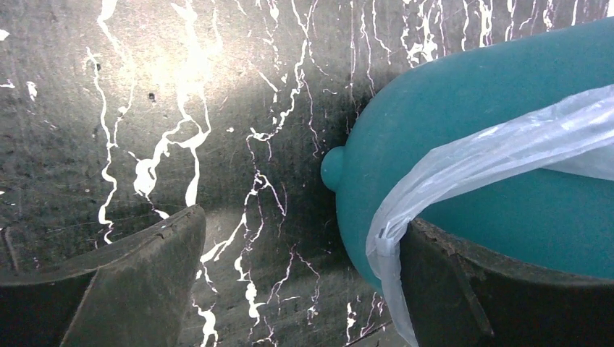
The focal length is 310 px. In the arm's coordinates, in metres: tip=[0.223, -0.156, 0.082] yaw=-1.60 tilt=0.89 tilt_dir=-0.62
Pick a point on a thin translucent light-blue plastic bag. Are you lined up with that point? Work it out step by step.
Thin translucent light-blue plastic bag: at (557, 139)
Spot straight below the gripper: (236, 187)
Error right in the picture ≈ 0.053 m
Error up in the picture ≈ 0.039 m
Picture right, in the arm's axes = (cos(yaw), sin(yaw)) = (cos(-1.60), sin(-1.60)) = (-0.029, -1.000)
Picture up, in the arm's axes = (-sin(yaw), cos(yaw)) = (1.000, -0.029)
Move = error right × picture right + error up × picture up = 0.053 × (-0.029, -1.000) + 0.039 × (1.000, -0.029) = (0.037, -0.054) m
Goal = tip + move = (0.223, -0.156) + (0.037, -0.054) = (0.260, -0.210) m
Length of the move = √(0.037² + (-0.054)²) = 0.065 m
Lined up (within 0.02 m)? 0.065 ≥ 0.02, so no
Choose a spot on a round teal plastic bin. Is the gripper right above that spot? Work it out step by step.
Round teal plastic bin: at (538, 216)
Spot straight below the gripper: (236, 187)
Error right in the picture ≈ 0.055 m
Error up in the picture ≈ 0.010 m, after correcting for the viewing angle (in raw pixels, the point is below the landing spot)
Picture right, in the arm's axes = (cos(yaw), sin(yaw)) = (cos(-1.60), sin(-1.60)) = (-0.029, -1.000)
Picture up, in the arm's axes = (-sin(yaw), cos(yaw)) = (1.000, -0.029)
Move = error right × picture right + error up × picture up = 0.055 × (-0.029, -1.000) + 0.010 × (1.000, -0.029) = (0.008, -0.055) m
Goal = tip + move = (0.223, -0.156) + (0.008, -0.055) = (0.231, -0.211) m
Length of the move = √(0.008² + (-0.055)²) = 0.056 m
Lined up (within 0.02 m)? 0.056 ≥ 0.02, so no
